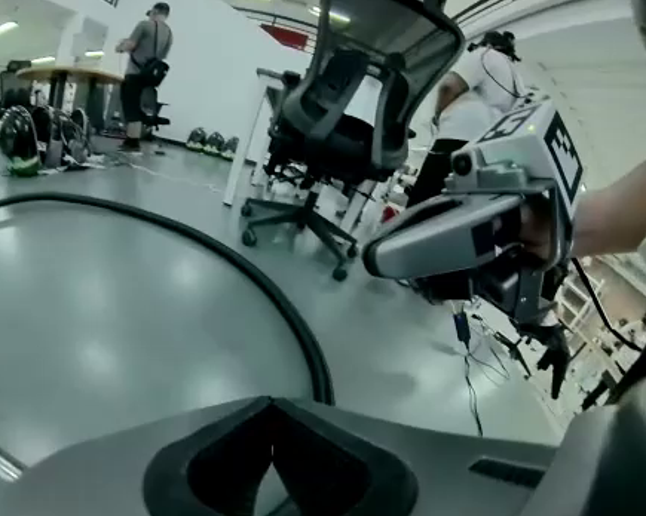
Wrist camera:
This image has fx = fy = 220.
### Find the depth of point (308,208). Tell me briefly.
That's 43.5 inches.

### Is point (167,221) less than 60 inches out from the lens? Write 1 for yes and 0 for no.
1

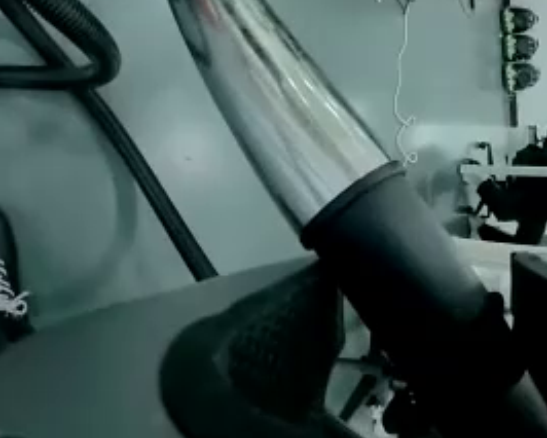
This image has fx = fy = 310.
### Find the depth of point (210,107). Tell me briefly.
That's 30.2 inches.

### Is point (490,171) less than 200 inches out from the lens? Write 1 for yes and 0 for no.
1

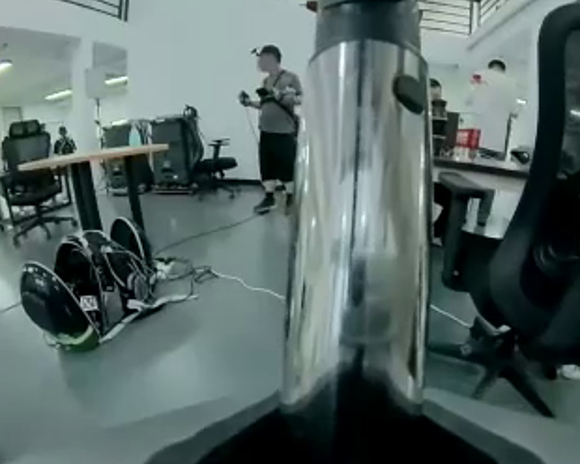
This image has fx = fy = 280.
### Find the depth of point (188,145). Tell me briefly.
That's 147.9 inches.

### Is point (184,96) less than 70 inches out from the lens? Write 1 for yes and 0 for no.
0

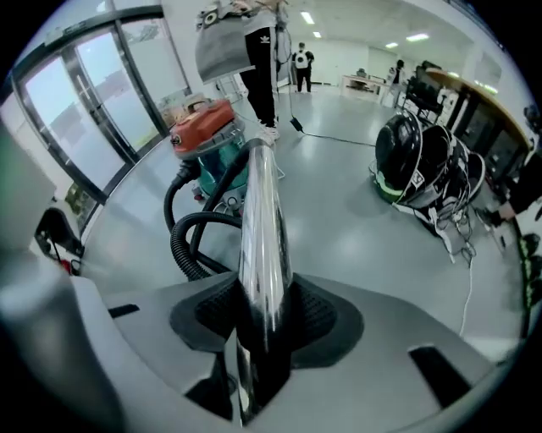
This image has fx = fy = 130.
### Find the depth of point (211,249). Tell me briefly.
That's 22.0 inches.

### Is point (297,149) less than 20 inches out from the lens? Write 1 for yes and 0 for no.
0

